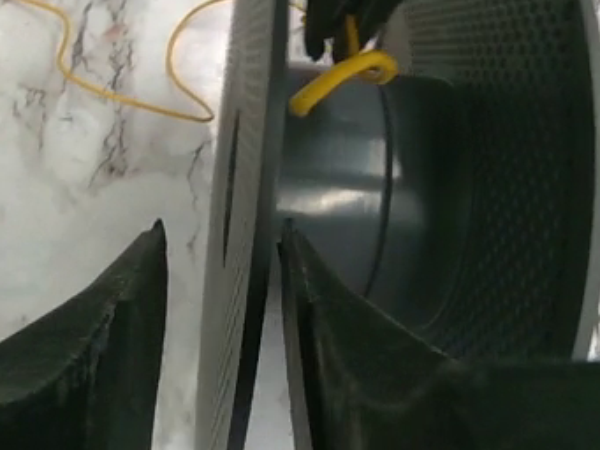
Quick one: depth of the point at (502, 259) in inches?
6.9 in.

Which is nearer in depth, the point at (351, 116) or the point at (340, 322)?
The point at (340, 322).

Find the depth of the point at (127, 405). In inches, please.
4.1 in.

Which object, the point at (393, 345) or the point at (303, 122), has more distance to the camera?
The point at (303, 122).

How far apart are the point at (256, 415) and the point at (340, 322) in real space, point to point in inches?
8.8 in.

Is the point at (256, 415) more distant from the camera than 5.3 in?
Yes.

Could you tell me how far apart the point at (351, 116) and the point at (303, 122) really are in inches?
0.6 in.

